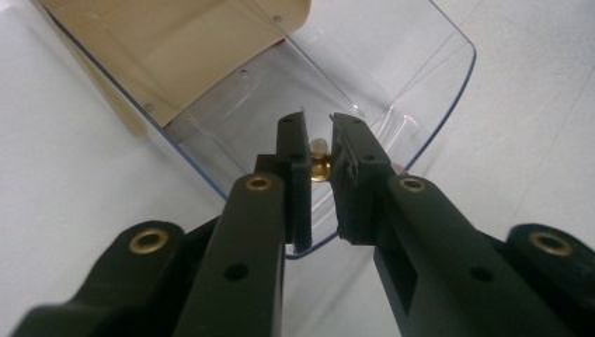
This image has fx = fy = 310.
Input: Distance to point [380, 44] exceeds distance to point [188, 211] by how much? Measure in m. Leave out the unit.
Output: 0.054
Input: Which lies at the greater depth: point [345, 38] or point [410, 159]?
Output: point [345, 38]
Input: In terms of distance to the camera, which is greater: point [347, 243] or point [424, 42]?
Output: point [424, 42]
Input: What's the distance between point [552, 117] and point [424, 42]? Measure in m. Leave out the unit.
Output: 0.095
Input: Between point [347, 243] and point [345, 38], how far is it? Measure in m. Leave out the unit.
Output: 0.138
